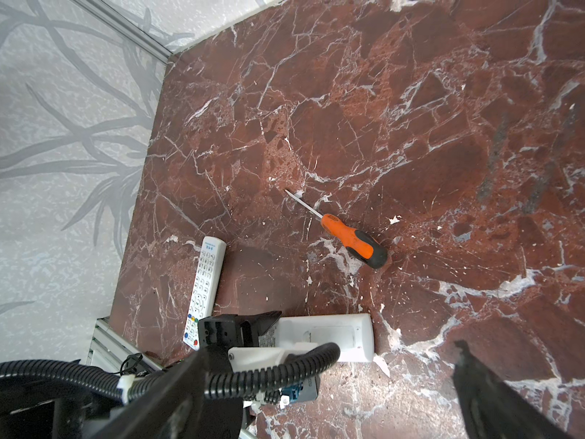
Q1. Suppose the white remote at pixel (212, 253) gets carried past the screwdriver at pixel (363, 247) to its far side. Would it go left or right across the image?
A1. right

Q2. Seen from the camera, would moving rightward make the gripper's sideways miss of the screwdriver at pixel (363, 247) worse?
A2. no

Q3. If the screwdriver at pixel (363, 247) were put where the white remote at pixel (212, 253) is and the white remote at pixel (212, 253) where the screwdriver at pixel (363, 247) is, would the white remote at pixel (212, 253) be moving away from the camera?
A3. no

